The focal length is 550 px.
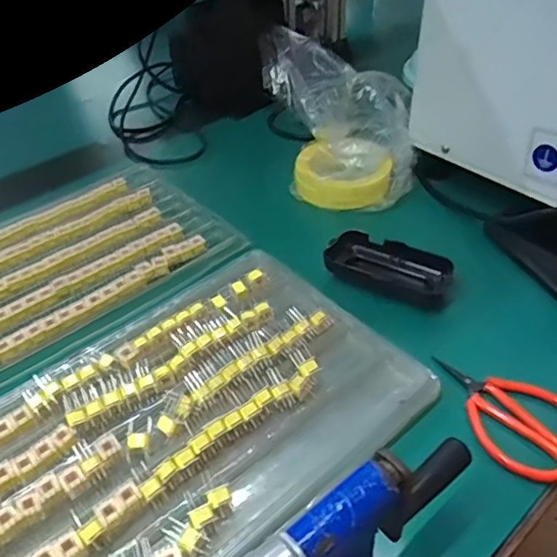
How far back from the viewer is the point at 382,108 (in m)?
0.58

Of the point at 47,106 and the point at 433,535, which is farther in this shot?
the point at 47,106

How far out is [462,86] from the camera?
51.2 centimetres

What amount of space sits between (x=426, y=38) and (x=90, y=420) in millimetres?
453

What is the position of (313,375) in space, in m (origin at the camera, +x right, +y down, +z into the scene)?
(0.025, 0.070, 0.395)

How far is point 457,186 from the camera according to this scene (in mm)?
580

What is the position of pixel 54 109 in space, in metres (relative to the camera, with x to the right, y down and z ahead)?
(-0.449, -0.339, 1.100)

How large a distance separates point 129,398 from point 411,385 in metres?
0.20

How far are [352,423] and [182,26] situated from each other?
25.01 inches

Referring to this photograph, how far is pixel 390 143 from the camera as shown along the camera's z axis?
23.58 inches

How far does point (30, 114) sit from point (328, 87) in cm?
71.5

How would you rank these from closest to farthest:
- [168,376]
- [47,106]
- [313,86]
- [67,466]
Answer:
1. [67,466]
2. [168,376]
3. [313,86]
4. [47,106]

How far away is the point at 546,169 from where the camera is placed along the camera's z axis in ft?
1.61

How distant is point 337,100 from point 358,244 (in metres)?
0.20

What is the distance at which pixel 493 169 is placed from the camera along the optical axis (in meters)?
0.53

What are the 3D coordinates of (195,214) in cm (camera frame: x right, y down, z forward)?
(-8.9, -6.9, 58.7)

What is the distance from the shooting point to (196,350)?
0.42m

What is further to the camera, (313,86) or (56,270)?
(313,86)

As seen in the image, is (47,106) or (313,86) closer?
(313,86)

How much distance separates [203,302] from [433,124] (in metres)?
0.31

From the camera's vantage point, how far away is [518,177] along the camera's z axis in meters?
0.52

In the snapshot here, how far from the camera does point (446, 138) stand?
1.843ft

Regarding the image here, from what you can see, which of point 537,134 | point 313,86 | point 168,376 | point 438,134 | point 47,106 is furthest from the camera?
point 47,106
